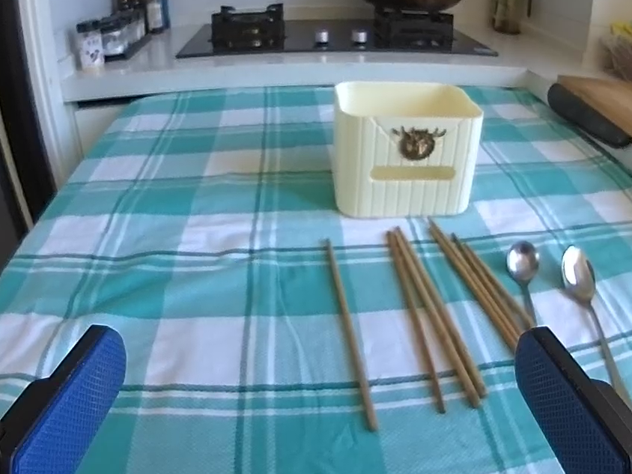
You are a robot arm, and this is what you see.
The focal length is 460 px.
**Question:** Compared to 260 mm, is the cream utensil holder near 407,140 wider?
**Answer:** No.

**Question:** Straight-line distance, the small spoon near 524,258 to the cream utensil holder near 407,140, in millimetres?
**Answer:** 170 mm.

**Question:** what is distance of the brown chopstick near 345,316 to the camera
Give it in millimetres.
**Answer:** 388 mm.

